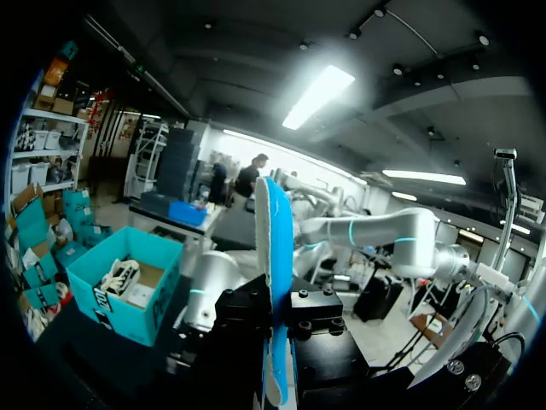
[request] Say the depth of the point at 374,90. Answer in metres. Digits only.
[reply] 1.87
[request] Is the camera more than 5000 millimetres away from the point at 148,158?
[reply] no
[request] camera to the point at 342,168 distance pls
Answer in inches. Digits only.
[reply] 194
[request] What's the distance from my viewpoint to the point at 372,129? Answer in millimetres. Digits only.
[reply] 2978
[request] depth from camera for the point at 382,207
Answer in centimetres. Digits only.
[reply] 535
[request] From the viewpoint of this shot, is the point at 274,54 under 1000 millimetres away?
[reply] no
